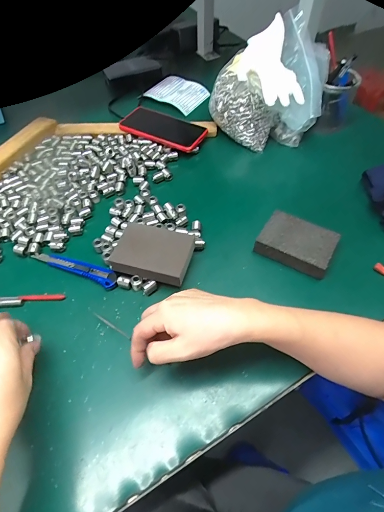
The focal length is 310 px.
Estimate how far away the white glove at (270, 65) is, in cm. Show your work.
Opposite edges: (277, 12), (303, 104)
True span across the line of sight ≈ 16.5 cm
Span in pixels = sqrt((303 - 277)^2 + (104 - 12)^2) = 96 px
Distance from the camera = focal length * true span / span in pixels = 310 * 16.5 / 96 = 53.3 cm
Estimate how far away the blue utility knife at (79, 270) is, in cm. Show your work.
Opposite edges: (35, 254), (115, 287)
True span across the line of sight ≈ 12.2 cm
Span in pixels = sqrt((115 - 35)^2 + (287 - 254)^2) = 87 px
Distance from the camera = focal length * true span / span in pixels = 310 * 12.2 / 87 = 43.5 cm
